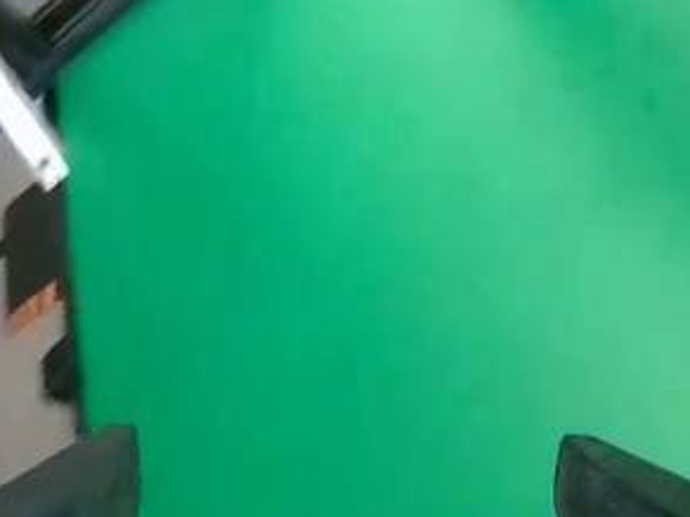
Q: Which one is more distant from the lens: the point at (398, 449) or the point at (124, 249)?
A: point at (124, 249)
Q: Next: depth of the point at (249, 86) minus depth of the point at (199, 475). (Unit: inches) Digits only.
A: 4
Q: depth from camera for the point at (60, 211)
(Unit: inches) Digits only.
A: 21
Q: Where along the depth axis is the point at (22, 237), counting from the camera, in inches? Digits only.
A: 85
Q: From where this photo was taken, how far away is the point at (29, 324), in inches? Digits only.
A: 77
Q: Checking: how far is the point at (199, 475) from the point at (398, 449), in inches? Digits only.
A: 4
